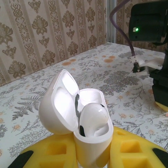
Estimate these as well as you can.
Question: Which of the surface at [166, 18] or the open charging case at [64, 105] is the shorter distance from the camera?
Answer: open charging case at [64, 105]

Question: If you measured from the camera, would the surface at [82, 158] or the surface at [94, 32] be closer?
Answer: surface at [82, 158]

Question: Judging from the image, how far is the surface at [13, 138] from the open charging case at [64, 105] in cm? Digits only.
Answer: 28.5

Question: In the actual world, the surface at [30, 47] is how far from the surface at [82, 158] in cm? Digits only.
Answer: 55.9

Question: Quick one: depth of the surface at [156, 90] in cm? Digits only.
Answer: 27.8

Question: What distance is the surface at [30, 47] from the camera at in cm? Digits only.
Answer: 55.3

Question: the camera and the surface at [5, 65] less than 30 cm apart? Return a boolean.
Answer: False

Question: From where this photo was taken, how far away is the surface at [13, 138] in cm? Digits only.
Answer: 29.6

